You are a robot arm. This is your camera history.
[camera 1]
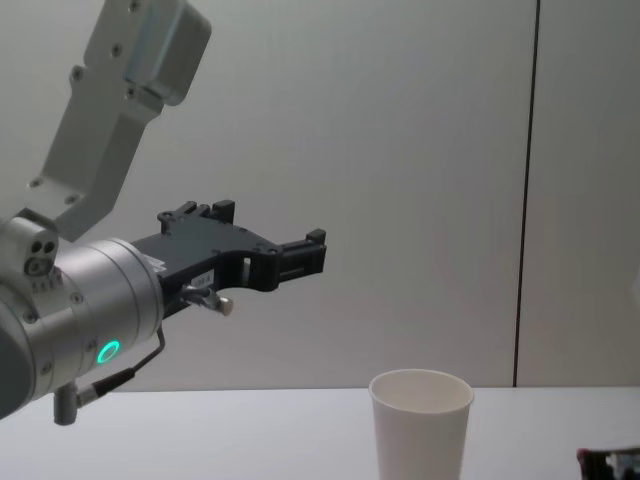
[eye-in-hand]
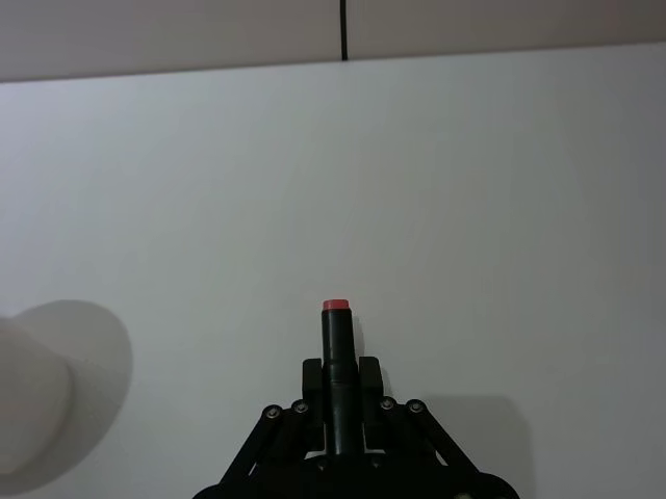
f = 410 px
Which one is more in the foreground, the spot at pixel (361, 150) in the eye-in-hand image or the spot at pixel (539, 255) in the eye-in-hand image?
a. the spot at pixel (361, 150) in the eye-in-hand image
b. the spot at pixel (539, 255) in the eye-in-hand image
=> b. the spot at pixel (539, 255) in the eye-in-hand image
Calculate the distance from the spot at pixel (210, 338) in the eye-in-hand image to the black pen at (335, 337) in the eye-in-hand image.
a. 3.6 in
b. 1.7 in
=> a. 3.6 in
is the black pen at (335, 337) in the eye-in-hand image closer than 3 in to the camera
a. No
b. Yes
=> a. No
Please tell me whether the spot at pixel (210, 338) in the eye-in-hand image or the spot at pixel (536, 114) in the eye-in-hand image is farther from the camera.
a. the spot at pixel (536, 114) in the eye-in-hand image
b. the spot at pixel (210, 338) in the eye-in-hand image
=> a. the spot at pixel (536, 114) in the eye-in-hand image
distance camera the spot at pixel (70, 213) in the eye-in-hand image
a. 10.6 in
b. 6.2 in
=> a. 10.6 in
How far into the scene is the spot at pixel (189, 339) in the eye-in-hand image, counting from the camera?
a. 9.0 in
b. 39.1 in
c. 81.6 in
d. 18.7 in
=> a. 9.0 in
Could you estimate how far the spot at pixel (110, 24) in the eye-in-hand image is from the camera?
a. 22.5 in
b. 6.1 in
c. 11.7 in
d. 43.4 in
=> c. 11.7 in
